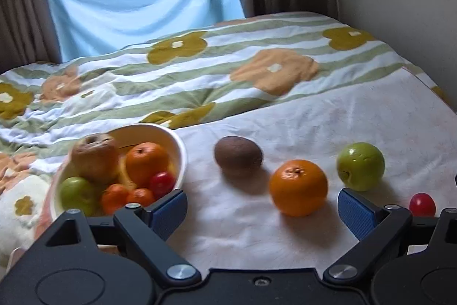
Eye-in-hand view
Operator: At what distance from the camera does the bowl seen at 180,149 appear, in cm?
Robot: 32.0 centimetres.
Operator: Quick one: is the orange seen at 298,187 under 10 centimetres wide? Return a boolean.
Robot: True
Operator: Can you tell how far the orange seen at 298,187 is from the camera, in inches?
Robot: 10.1 inches.
